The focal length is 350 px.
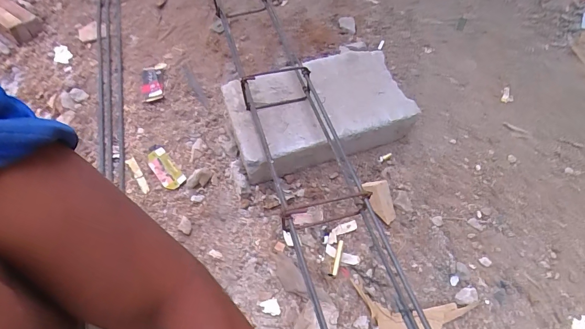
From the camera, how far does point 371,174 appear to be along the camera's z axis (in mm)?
634

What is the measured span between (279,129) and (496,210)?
15.19 inches

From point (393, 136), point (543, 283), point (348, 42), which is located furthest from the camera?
point (348, 42)

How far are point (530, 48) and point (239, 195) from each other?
2.200ft

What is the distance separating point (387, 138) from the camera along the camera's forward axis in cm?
64.2

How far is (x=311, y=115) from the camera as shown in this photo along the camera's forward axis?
2.052 feet

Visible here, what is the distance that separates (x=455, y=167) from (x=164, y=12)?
78.0 centimetres

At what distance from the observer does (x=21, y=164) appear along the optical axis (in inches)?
6.53

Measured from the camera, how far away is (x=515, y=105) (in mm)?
663

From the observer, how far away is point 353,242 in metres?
0.572

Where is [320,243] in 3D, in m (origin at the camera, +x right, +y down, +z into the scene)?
(0.046, 0.129, 0.571)

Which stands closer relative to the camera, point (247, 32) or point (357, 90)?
point (357, 90)

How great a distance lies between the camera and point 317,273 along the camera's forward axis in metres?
0.547

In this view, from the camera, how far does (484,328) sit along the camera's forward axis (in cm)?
49.2

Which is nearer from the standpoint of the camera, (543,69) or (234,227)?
(234,227)

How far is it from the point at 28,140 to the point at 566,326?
64.5cm

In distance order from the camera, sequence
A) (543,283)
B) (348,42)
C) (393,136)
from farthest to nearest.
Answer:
(348,42), (393,136), (543,283)

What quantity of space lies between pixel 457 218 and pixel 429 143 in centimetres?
14.8

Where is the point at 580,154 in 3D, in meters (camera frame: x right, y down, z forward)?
(0.499, -0.017, 0.609)

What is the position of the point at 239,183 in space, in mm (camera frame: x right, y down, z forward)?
(-93, 34, 615)

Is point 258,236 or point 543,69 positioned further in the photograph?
point 543,69

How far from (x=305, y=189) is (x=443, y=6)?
50.9 cm

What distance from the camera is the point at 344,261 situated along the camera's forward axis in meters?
0.556
